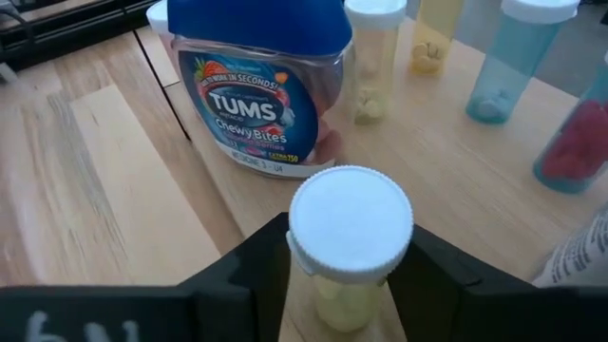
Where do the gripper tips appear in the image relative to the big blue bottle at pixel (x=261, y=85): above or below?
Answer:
In the image, the gripper tips are below the big blue bottle at pixel (x=261, y=85).
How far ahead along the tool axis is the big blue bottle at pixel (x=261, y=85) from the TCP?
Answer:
1.6 cm more.
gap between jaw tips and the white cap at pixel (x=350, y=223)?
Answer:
About 3.9 cm from the white cap at pixel (x=350, y=223).
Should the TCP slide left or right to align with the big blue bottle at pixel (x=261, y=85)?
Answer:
Looks like left.
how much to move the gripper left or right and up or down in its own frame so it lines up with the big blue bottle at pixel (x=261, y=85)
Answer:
In the gripper's frame, pointing the fingers straight at the big blue bottle at pixel (x=261, y=85) calls for a shift of 2.7 cm to the left and 4.7 cm up.
